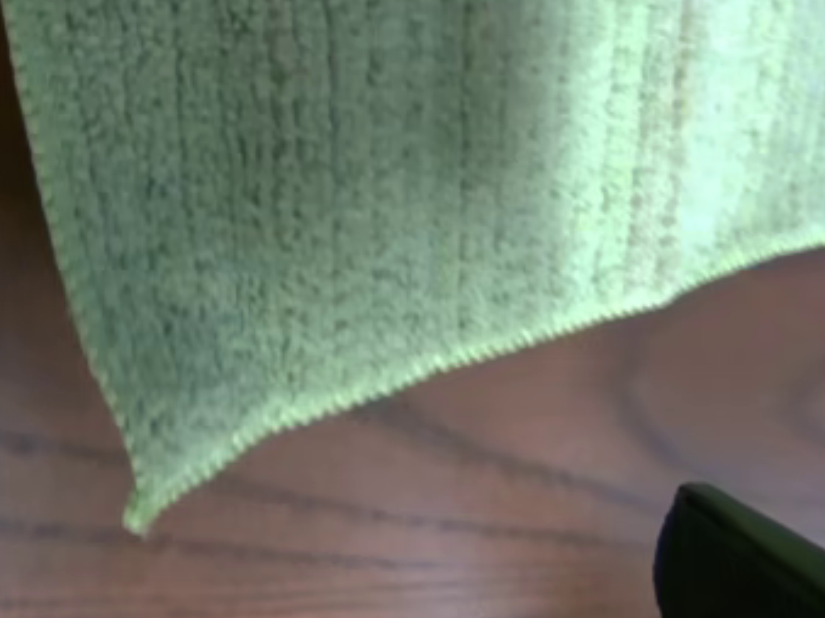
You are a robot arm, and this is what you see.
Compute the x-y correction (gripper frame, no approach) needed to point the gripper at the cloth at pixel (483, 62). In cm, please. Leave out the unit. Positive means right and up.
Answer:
3.2, 4.1
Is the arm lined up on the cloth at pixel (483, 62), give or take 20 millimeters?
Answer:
no
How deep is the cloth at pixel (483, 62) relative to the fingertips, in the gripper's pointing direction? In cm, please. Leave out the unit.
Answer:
6.3
